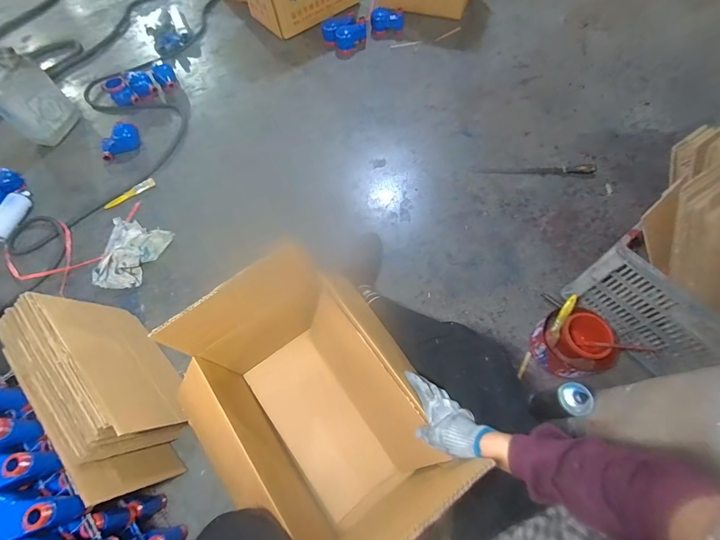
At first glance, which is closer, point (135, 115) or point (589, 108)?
point (589, 108)

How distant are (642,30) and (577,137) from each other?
58.8 cm

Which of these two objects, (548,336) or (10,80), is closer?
(548,336)

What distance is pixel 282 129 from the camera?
4.015 ft

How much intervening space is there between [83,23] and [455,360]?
7.176 ft

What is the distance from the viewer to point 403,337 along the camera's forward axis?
734 millimetres

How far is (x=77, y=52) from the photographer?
4.642 ft

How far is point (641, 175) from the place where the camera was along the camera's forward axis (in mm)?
1027

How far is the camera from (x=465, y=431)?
0.502 meters

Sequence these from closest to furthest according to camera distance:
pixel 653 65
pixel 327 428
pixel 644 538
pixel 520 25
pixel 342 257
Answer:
pixel 644 538 < pixel 327 428 < pixel 342 257 < pixel 653 65 < pixel 520 25

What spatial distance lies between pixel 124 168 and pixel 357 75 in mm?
943

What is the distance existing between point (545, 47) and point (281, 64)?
1.082 metres

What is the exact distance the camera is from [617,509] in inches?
13.81

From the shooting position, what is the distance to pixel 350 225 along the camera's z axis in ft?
3.334

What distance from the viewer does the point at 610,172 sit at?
3.501 ft

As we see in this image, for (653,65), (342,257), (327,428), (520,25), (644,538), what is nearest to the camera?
(644,538)

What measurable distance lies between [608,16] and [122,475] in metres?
2.060

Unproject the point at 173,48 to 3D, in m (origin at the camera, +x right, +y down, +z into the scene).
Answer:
(-0.794, -0.944, 1.434)

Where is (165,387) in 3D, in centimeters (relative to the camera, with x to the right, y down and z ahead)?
(-45.4, 27.4, 78.4)

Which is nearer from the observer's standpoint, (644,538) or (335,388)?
(644,538)

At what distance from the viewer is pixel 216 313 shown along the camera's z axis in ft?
2.713

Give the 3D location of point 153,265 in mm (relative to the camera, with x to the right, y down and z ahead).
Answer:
(-616, -14, 1004)

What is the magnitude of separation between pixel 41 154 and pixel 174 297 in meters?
0.807
